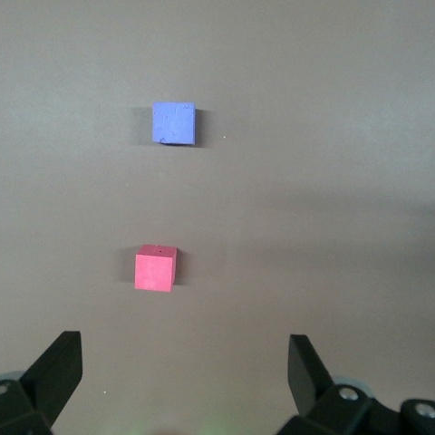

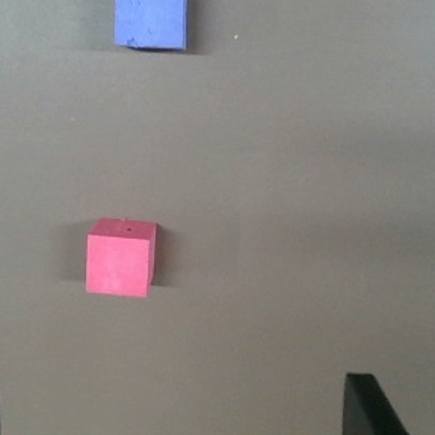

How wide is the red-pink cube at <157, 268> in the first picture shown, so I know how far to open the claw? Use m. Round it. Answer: Around 0.06 meters.
